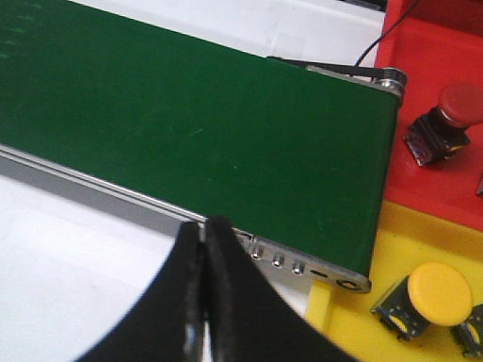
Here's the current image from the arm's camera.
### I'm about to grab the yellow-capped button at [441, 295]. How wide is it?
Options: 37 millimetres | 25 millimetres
37 millimetres

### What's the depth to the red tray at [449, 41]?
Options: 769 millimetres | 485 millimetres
485 millimetres

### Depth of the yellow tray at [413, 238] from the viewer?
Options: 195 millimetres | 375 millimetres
375 millimetres

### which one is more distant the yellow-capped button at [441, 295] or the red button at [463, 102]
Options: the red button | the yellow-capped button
the red button

